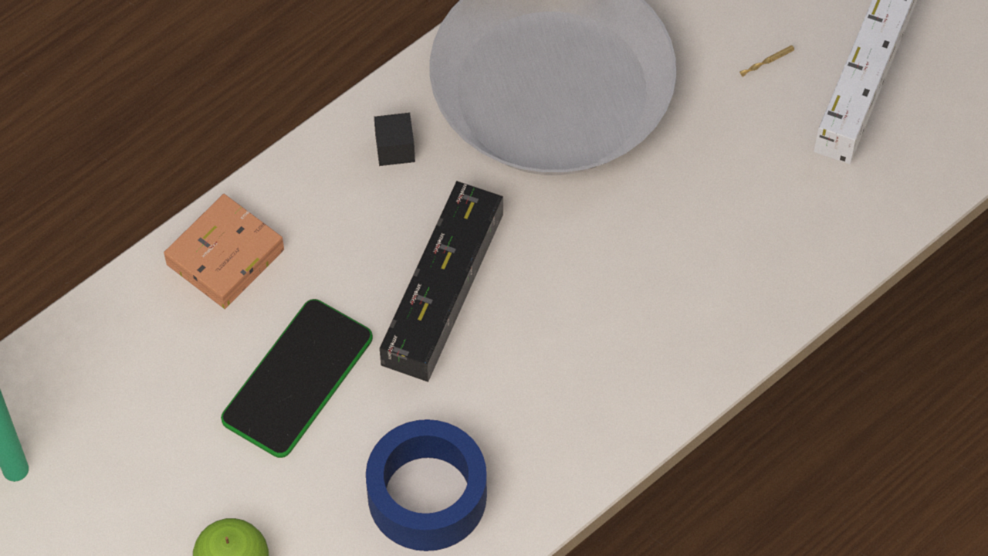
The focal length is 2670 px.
> If you measured straight from point x=609, y=134 to the box at x=224, y=251 with a ruler, what would you get?
A: 0.2 meters
B: 0.4 meters
C: 0.8 meters
D: 1.5 meters
B
> What depth does the camera see point x=775, y=226 at?
A: 5.4 meters
B: 3.7 meters
C: 2.6 meters
C
> Check: the box at x=224, y=251 nearer than 1 meter to camera?
A: Yes
B: No
B
> How far away from the viewer does point x=431, y=292 sit?
A: 1.4 meters
B: 2.5 meters
C: 4.3 meters
B
